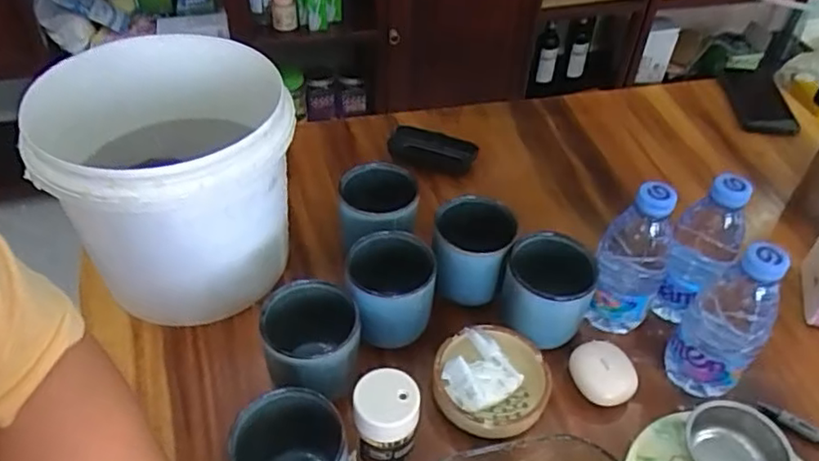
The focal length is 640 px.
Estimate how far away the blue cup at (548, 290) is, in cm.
60.5
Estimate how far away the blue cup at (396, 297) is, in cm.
59.9
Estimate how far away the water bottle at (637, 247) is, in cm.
59.0
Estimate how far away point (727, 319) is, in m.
0.521
